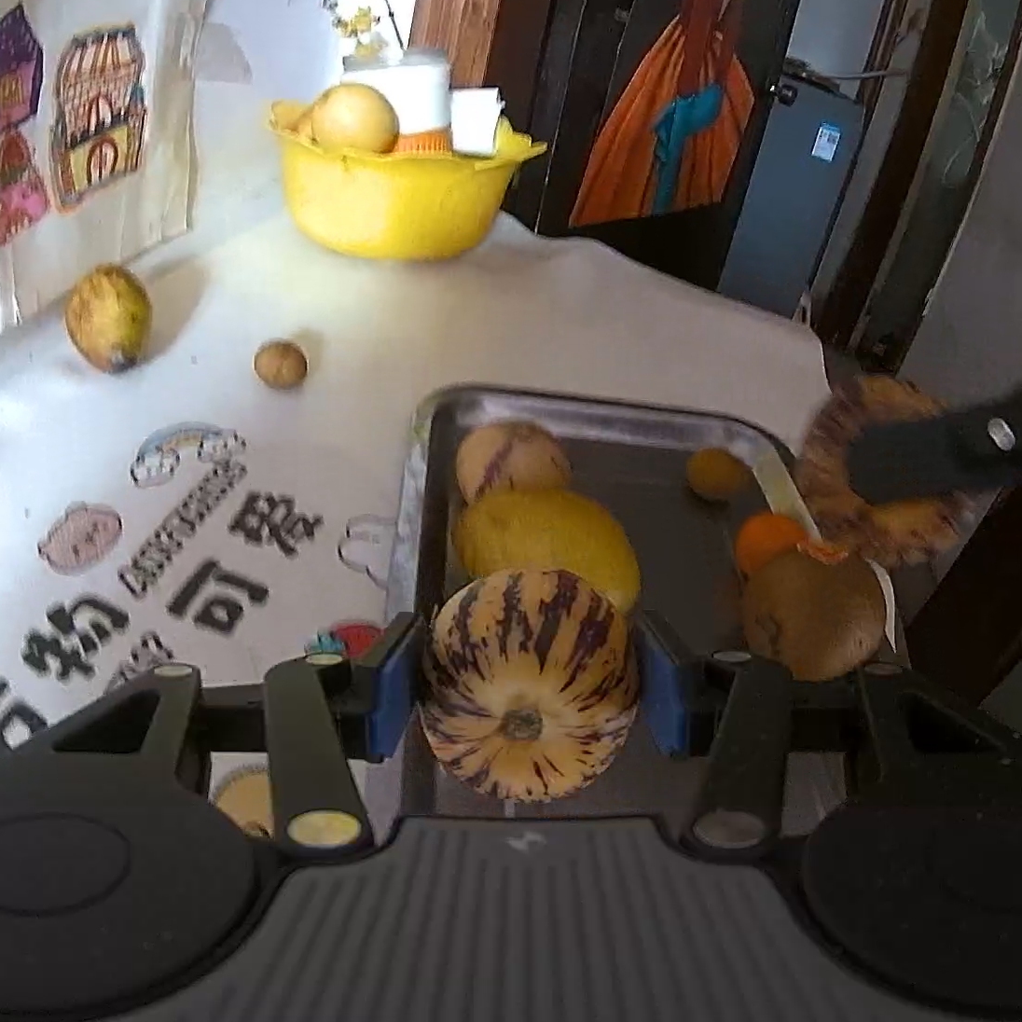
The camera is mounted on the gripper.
From the camera's viewpoint, the closer of the striped yellow-and-purple fruit seen at (532, 679) and the yellow bowl is the striped yellow-and-purple fruit.
In camera coordinates, the plain yellow-brown fruit seen at (714, 473) has a depth of 13 inches.
